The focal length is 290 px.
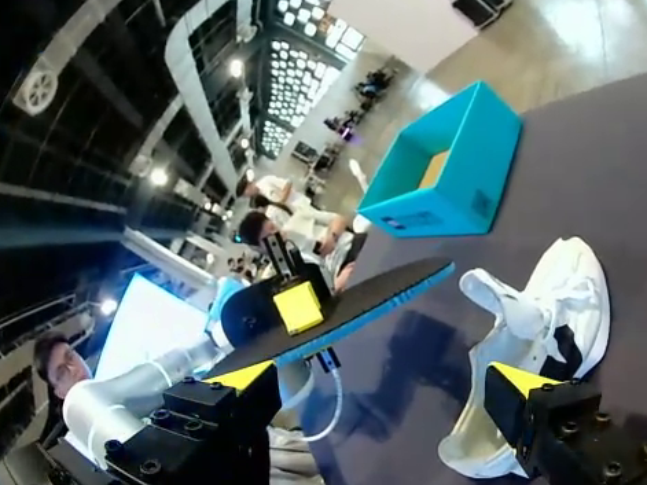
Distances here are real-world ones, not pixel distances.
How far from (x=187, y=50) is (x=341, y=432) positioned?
6412mm

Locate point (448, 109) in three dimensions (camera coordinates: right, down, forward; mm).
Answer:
(287, -333, 603)

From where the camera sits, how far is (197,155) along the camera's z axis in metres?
7.030

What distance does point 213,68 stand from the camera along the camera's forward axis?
214.87 inches

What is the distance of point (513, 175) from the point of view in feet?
1.493

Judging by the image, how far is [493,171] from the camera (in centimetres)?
45.7

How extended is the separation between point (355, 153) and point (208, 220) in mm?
4300

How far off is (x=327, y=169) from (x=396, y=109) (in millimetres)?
2455

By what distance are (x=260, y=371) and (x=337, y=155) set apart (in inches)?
287.53

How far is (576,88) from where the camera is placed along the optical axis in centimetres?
120.9

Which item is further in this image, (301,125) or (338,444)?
(301,125)

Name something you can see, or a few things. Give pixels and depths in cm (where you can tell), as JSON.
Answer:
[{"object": "insole", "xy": [364, 296]}, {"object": "shoe", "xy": [543, 323], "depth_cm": 19.7}]

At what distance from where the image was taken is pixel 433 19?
3733 millimetres

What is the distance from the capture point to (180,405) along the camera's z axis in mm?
71

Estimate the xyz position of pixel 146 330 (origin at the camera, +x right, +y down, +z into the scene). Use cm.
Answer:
(-119.7, 53.2, 158.4)

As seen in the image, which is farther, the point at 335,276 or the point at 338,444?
the point at 335,276

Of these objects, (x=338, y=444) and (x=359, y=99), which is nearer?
(x=338, y=444)

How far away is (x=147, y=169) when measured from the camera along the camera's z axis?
5.555 meters
